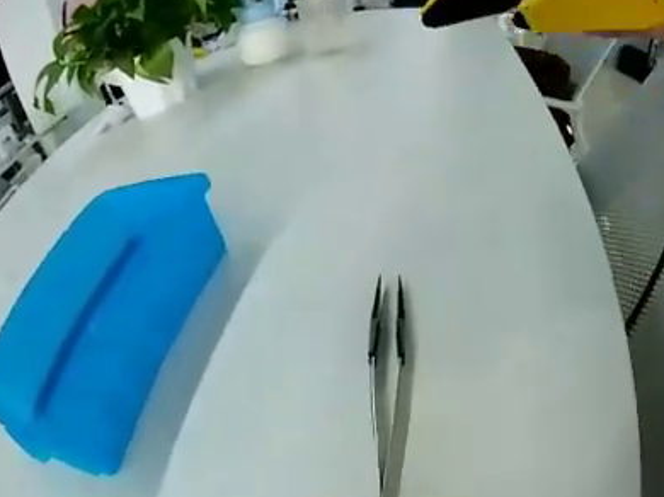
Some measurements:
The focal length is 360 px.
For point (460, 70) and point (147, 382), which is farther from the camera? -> point (460, 70)
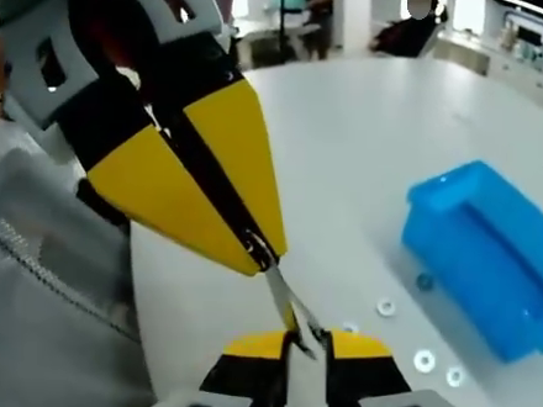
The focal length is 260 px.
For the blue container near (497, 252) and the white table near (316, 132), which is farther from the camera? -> the white table
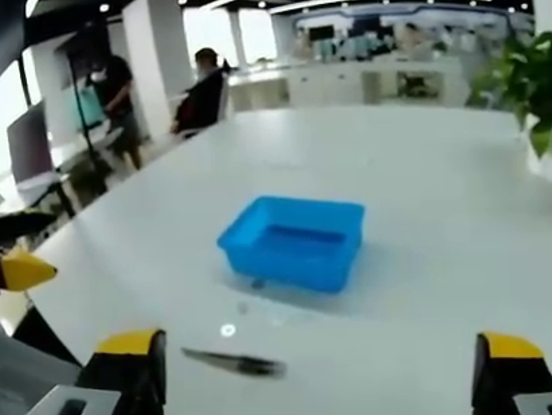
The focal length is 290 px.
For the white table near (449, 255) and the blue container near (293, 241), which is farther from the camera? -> the blue container
